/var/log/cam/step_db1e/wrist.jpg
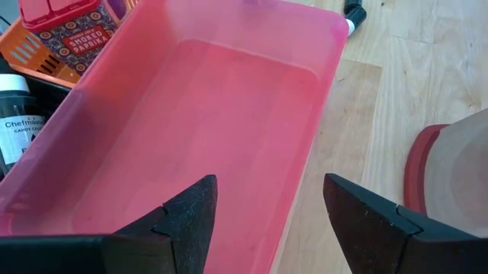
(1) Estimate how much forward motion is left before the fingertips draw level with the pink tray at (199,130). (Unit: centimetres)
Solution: 13.5
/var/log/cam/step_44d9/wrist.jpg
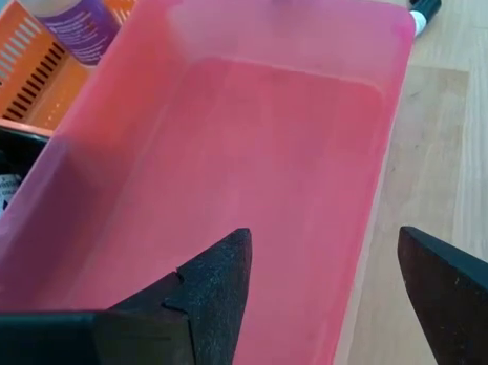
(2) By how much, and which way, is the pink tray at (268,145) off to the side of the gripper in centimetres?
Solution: 2.8 left
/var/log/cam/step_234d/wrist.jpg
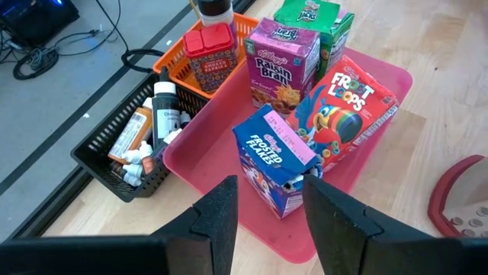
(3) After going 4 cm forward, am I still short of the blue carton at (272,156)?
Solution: yes
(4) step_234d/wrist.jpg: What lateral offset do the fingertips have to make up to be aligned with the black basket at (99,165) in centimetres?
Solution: 19.9 left
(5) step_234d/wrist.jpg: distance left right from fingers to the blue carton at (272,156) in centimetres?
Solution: 1.1 right
